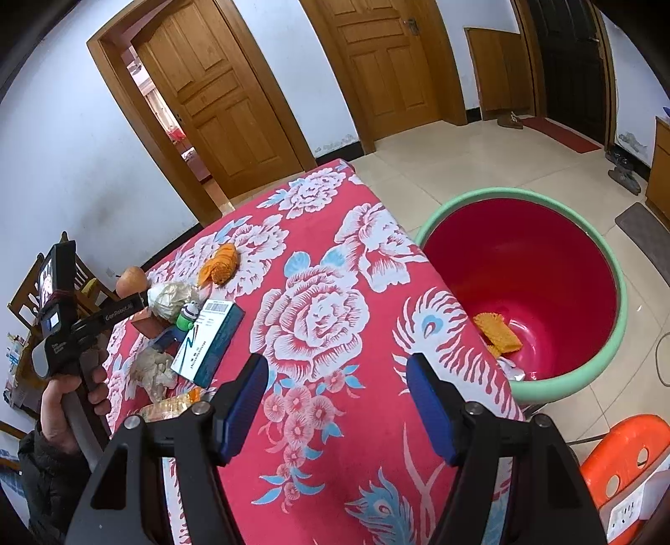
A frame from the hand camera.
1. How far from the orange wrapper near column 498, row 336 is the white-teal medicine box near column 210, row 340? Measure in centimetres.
41.4 centimetres.
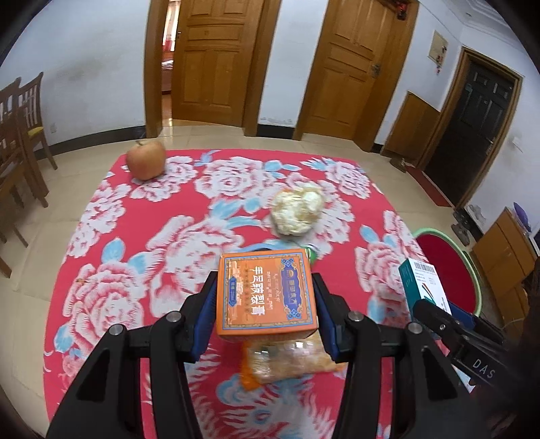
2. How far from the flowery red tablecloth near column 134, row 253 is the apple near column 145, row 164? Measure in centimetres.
14.2 centimetres.
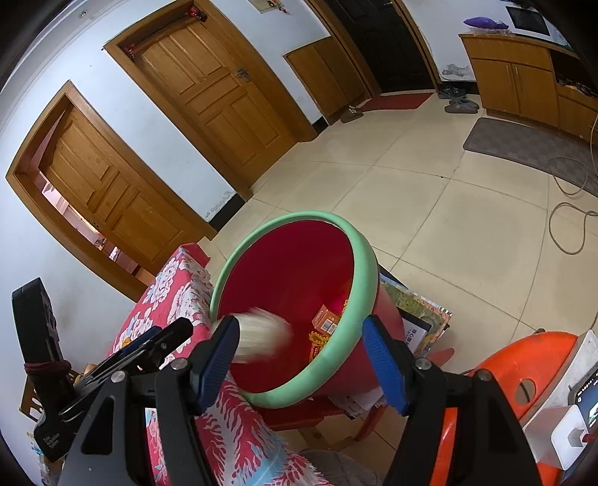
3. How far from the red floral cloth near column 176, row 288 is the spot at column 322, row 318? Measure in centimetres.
27.5 centimetres.
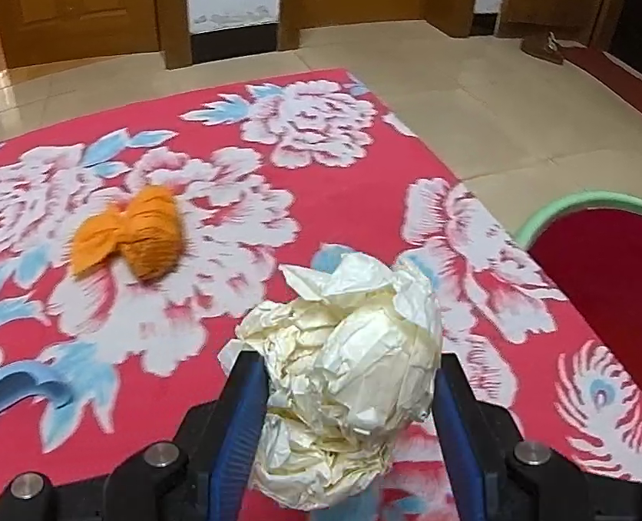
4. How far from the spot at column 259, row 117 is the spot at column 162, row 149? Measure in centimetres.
8.3 centimetres.
